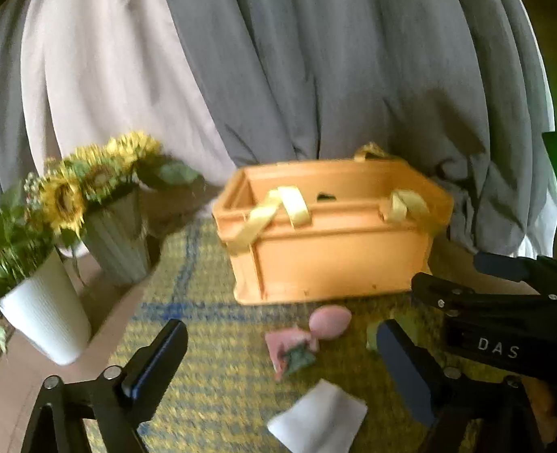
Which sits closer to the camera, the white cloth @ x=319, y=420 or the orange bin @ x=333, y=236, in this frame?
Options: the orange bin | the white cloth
the white cloth
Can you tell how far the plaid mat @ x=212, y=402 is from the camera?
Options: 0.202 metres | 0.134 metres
0.202 metres
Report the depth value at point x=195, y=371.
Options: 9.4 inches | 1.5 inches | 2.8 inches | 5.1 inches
9.4 inches
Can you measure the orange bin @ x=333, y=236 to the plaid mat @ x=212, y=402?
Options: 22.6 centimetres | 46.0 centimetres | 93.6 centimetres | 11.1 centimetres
22.6 centimetres
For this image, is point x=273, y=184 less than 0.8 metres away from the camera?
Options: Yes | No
Yes
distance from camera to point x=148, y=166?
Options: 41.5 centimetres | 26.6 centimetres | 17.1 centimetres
41.5 centimetres
